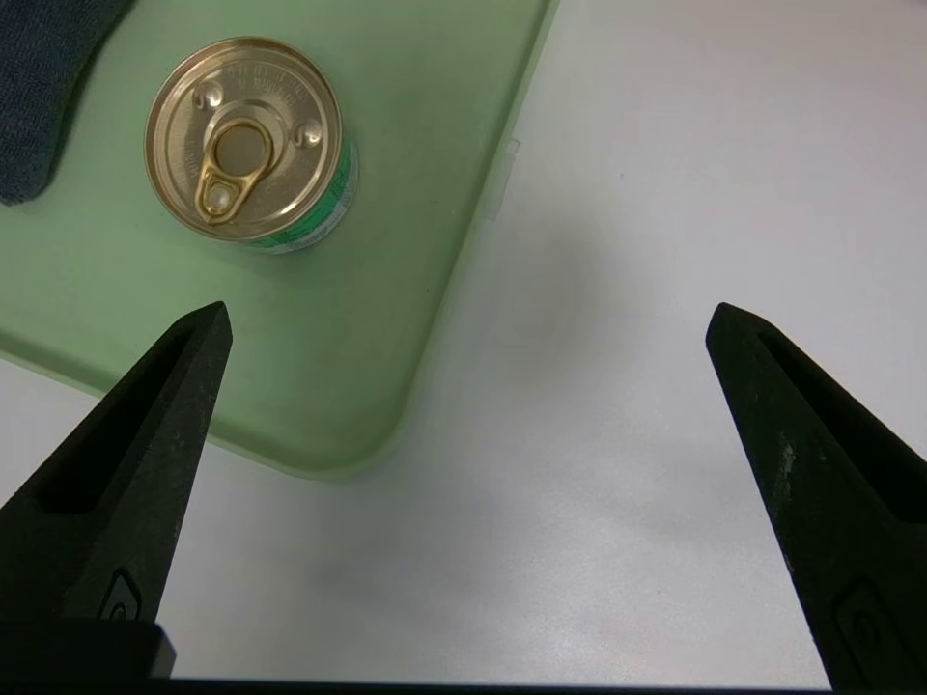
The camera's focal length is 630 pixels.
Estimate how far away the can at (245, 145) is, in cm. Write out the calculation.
Actual size ≈ 6.9 cm
Edges: (210, 46), (283, 252)
Apparent size = √((283 − 210)² + (252 − 46)²) = 219 px
Depth = focal length × actual size ÷ apparent size = 630 × 6.9 ÷ 219 = 19.8 cm
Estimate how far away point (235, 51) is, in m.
0.199
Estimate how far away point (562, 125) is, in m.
0.225
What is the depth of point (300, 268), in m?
0.232
